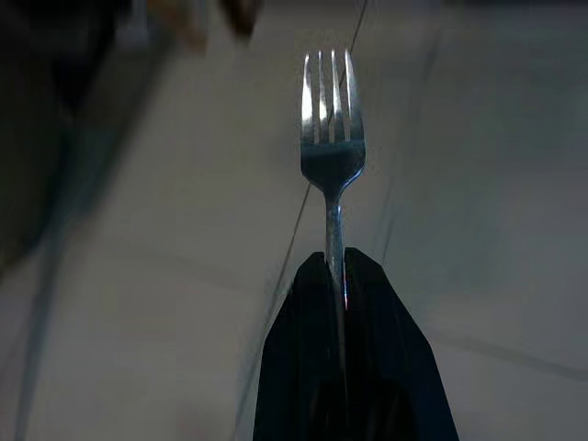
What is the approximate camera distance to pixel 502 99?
805mm

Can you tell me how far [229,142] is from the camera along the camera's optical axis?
0.862 meters

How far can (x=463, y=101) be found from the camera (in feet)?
2.649

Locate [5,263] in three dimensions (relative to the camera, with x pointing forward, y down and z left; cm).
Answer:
(87.8, 11.4, 69.1)

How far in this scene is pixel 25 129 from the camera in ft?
2.772

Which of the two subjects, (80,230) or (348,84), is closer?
(348,84)

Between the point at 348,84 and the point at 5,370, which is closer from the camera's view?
the point at 348,84

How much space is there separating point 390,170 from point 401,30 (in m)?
0.384

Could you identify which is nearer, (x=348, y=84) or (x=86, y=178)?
(x=348, y=84)

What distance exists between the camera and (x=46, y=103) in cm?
93.3

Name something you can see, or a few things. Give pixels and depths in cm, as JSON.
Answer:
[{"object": "fork", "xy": [333, 163], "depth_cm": 12.7}]

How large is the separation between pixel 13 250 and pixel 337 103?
40.35 inches

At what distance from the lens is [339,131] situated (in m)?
0.134

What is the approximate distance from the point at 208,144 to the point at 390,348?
85.6cm

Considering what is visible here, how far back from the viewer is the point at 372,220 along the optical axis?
0.707 metres

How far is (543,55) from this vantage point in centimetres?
82.2

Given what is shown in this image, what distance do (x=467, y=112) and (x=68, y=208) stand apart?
95.4 centimetres

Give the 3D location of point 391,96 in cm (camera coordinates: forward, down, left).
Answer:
(82.7, -26.6, -21.4)
